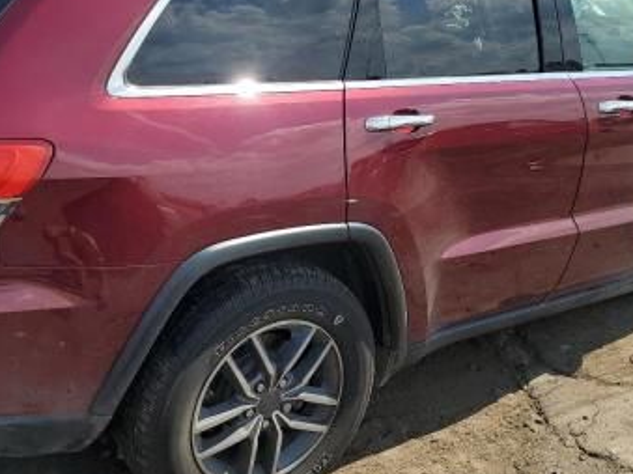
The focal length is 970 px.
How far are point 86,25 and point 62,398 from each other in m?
0.96

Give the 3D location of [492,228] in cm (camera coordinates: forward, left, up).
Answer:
(330, -59, 3)

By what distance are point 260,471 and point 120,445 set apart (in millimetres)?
456

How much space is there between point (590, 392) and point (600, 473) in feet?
1.75

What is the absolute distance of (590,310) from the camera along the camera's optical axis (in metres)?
4.49

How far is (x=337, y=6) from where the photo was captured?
9.31 ft

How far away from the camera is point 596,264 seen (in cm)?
374

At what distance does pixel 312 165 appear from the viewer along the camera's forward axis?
2.69 m

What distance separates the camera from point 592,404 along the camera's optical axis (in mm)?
3732

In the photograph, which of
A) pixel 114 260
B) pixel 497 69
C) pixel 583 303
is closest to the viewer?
pixel 114 260

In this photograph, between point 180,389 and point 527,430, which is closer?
point 180,389

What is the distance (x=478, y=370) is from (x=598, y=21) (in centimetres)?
144

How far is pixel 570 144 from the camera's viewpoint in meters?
3.39

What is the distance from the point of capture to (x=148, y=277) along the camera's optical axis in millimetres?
2502

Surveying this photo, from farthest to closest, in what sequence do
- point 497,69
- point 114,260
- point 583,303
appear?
point 583,303 → point 497,69 → point 114,260

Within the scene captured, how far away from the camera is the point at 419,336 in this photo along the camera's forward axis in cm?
323

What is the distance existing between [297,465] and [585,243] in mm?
1370

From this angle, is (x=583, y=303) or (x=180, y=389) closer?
(x=180, y=389)

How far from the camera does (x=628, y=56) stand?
366cm

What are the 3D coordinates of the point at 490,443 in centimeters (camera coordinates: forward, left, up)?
(346, -61, -72)

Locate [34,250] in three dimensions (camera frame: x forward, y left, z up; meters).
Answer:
(2.38, 0.68, -0.03)

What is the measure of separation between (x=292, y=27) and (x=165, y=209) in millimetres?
678

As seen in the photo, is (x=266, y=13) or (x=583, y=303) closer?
(x=266, y=13)
